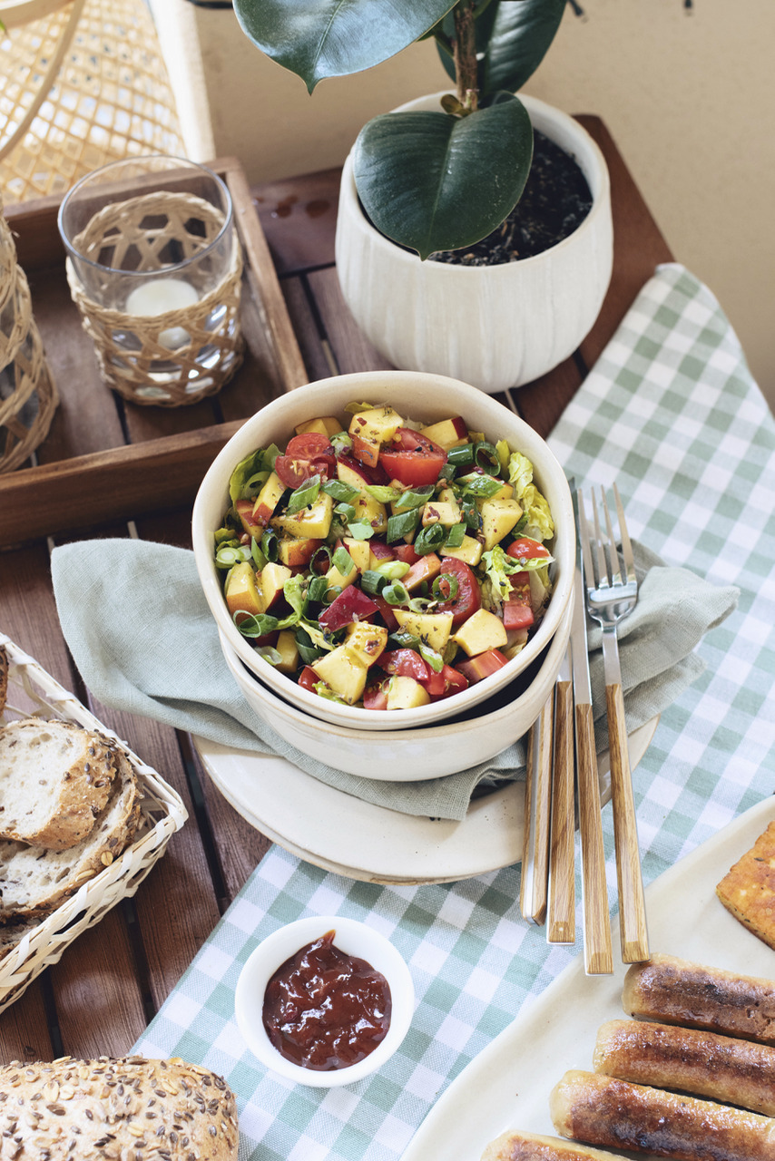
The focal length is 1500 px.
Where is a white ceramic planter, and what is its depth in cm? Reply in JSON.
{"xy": [482, 298], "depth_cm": 68.7}
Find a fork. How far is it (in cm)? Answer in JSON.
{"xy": [610, 613], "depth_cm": 68.0}
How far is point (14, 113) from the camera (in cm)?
87.9
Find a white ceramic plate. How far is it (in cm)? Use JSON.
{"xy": [376, 825], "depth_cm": 63.2}
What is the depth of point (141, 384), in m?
0.749
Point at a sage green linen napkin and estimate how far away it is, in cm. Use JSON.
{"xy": [195, 684], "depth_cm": 65.9}
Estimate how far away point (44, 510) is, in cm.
73.4
